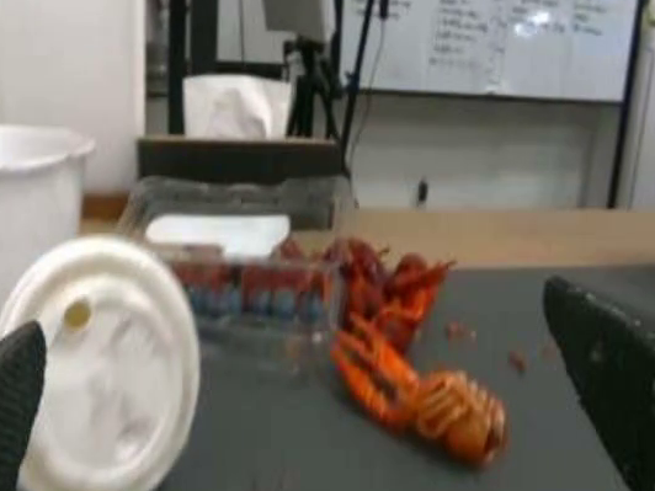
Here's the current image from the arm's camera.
How far from the camera would you say point (523, 190) is?

3.22m

How far into the scene is point (238, 254), counting from the camera?

0.49m

What's the distance to point (525, 177) from the camera position?

3.21m

depth of point (389, 89)

2.66m

